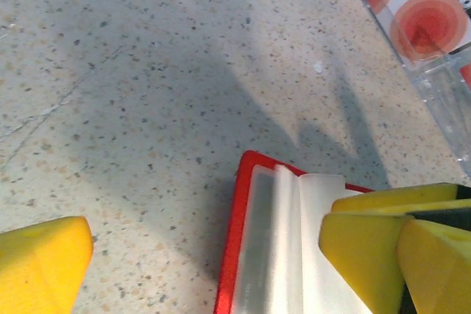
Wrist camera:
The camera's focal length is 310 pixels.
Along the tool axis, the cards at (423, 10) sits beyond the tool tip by 20.1 centimetres.
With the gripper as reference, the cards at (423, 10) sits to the right.
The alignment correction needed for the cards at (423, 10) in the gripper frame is 14.6 centimetres right and 3.9 centimetres up.
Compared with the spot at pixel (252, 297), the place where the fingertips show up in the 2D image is higher.
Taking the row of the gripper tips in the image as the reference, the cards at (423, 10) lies above it.
